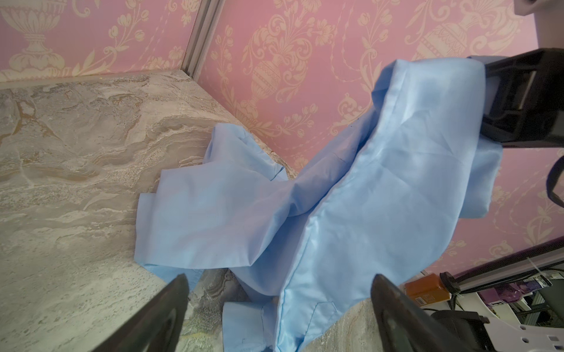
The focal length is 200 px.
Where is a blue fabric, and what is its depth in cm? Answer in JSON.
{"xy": [351, 242], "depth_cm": 16.5}
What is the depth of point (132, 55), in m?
0.43
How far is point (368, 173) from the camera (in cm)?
15.5
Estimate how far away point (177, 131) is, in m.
0.40
